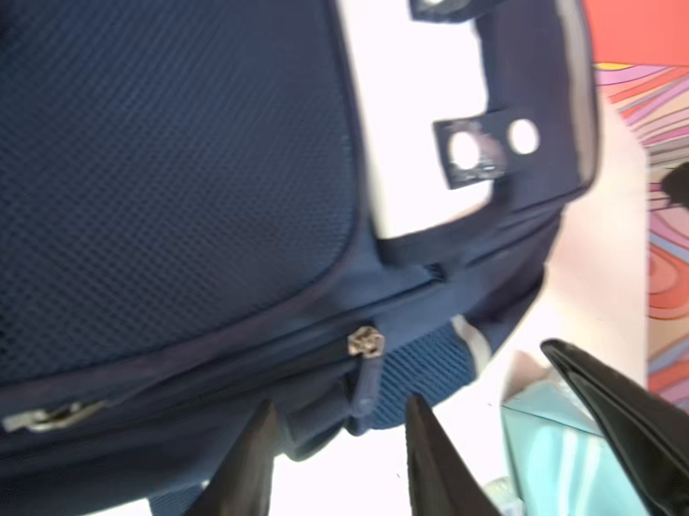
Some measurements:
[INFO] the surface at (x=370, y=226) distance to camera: 4in
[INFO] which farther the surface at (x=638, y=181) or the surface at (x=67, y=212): The surface at (x=638, y=181)
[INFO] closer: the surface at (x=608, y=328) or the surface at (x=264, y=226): The surface at (x=264, y=226)
